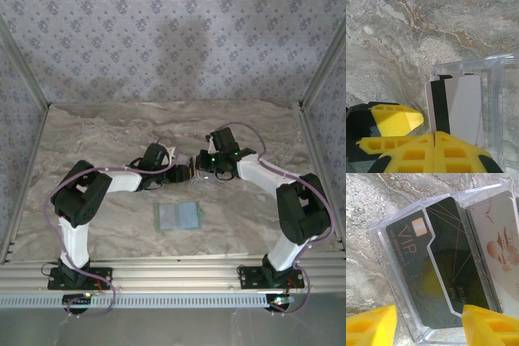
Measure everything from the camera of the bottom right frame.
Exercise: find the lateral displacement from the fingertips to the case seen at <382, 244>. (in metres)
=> 0.04 metres left
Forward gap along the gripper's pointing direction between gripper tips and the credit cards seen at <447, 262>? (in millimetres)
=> 19 millimetres
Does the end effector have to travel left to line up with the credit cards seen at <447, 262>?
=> No
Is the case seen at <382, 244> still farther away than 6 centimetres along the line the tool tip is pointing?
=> No
